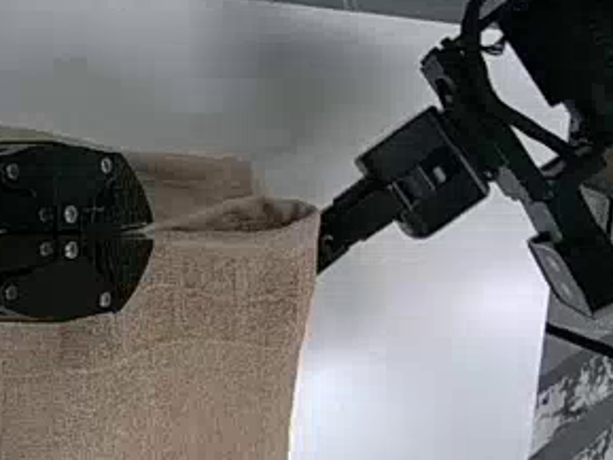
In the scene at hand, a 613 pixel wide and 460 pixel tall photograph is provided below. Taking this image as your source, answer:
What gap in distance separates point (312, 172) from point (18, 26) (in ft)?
0.632

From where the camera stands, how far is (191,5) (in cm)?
26.4

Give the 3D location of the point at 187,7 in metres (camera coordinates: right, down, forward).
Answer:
(-0.068, -0.128, 0.263)

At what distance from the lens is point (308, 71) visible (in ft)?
1.039

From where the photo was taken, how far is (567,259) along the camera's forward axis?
0.242 metres

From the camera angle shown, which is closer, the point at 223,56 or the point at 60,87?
the point at 60,87

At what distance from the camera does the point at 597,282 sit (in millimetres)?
243

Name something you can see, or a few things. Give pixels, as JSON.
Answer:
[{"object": "towel", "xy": [168, 367]}]

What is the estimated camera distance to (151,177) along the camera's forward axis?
25.2cm

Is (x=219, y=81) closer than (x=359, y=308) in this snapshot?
Yes

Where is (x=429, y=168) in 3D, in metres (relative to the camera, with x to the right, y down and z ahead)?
(0.061, -0.031, 0.229)

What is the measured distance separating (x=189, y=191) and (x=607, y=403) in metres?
3.929

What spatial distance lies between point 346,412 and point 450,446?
0.190 m

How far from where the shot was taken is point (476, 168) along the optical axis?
23.1cm

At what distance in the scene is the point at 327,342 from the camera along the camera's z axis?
376 millimetres

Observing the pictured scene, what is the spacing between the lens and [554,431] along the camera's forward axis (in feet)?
9.146

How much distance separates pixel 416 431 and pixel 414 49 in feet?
1.213

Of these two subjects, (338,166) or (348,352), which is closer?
(338,166)
